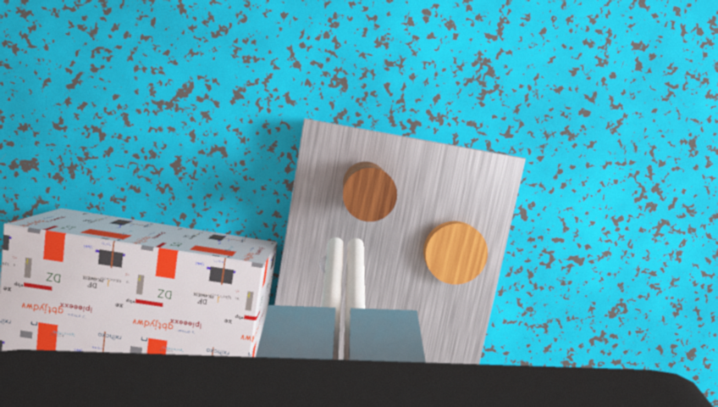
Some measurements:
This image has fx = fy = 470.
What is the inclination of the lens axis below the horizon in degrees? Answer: 81
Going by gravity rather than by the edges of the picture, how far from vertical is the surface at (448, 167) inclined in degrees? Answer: 90
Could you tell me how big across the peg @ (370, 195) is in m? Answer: 0.023
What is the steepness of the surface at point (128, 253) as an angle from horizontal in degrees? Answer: 0
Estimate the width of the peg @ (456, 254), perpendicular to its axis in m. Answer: 0.033
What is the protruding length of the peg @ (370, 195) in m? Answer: 0.044
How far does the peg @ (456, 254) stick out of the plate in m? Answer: 0.007
